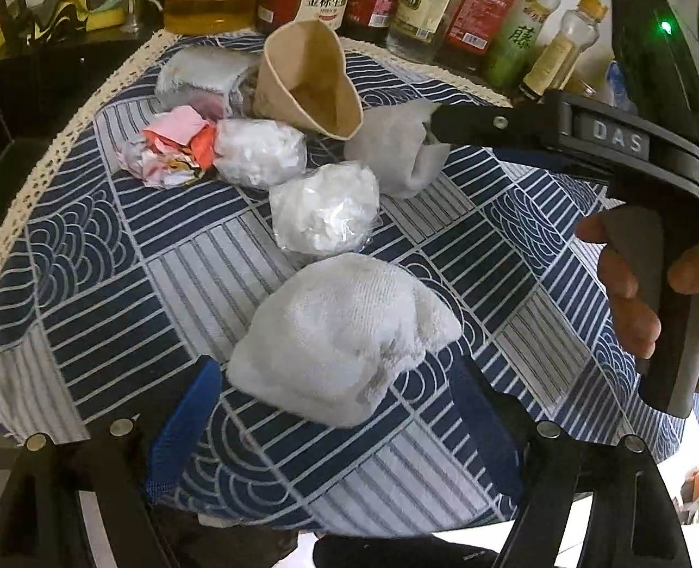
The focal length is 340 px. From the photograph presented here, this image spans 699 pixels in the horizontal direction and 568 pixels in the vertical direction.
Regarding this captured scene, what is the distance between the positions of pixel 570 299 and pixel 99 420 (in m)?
0.331

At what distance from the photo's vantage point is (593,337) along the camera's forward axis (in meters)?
0.226

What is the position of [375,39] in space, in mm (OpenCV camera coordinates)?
(34, -297, 330)

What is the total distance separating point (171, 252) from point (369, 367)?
4.95 inches

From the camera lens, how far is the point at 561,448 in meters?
0.066

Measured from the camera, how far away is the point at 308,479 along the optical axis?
13.8cm

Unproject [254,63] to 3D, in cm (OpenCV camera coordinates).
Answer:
(-5.7, -13.3, 16.6)

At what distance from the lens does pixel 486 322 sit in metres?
0.204

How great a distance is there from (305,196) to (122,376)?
0.429 feet

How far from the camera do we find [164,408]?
0.078 meters

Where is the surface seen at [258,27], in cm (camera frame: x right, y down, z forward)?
(-10.0, -28.9, 28.9)

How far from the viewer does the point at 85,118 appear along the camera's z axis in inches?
7.18

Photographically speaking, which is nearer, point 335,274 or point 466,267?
point 335,274

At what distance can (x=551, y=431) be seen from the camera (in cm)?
7.3

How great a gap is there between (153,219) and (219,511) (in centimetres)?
16.5

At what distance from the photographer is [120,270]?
15.6 cm

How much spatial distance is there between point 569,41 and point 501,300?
33.7 cm

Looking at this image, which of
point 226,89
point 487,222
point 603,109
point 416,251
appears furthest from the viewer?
point 487,222

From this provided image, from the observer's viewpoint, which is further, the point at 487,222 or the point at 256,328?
the point at 487,222

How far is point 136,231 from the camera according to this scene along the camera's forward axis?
16.8cm

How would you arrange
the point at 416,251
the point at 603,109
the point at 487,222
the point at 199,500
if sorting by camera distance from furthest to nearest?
the point at 487,222 → the point at 416,251 → the point at 199,500 → the point at 603,109
